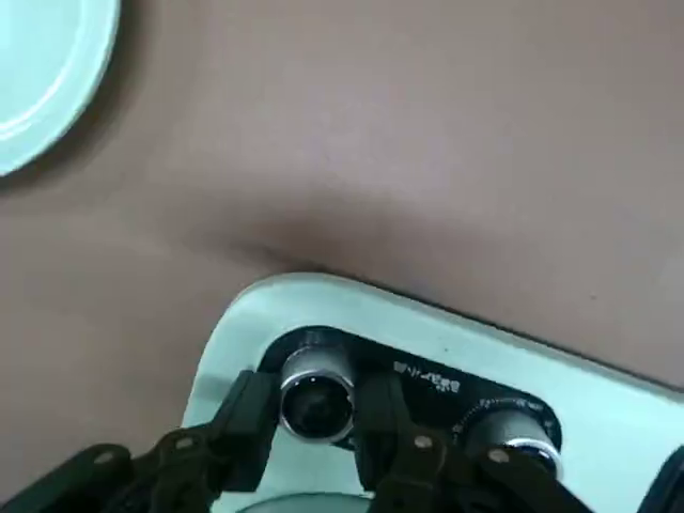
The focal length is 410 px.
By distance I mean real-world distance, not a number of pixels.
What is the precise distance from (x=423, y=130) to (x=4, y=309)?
0.802 feet

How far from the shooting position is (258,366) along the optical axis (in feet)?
0.563

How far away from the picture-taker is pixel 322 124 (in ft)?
0.689

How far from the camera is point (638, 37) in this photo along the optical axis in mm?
205

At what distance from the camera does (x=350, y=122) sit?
0.690ft

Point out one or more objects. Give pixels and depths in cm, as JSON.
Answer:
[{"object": "small silver knob", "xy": [315, 387], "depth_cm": 15.4}]

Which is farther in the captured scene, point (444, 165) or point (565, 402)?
point (444, 165)

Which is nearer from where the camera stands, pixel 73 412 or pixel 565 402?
pixel 565 402

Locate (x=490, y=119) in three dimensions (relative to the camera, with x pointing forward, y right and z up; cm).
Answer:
(21.1, 7.4, 7.3)

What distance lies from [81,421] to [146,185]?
0.464 ft

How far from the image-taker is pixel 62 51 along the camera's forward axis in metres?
0.195

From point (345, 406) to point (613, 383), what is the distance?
11.8 cm

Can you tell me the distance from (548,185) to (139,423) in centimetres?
26.3

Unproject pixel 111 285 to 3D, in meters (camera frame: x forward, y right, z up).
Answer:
(0.222, -0.126, -0.013)

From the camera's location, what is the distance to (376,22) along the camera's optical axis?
20.2 cm

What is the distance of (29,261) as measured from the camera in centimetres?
21.9

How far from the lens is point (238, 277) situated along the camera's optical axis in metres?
0.223

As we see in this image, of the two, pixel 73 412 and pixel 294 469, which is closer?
pixel 294 469
